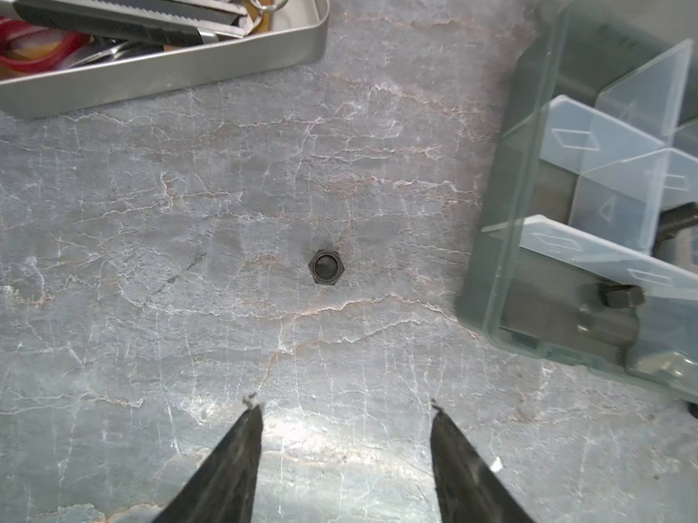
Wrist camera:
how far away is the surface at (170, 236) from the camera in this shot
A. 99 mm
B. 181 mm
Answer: B
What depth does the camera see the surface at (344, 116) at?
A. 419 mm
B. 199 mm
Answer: B
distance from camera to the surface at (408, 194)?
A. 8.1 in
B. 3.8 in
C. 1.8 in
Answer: A
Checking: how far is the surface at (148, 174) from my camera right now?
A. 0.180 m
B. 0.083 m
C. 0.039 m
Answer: A
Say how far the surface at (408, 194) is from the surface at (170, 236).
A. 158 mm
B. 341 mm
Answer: A
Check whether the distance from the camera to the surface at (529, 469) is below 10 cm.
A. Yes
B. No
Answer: B
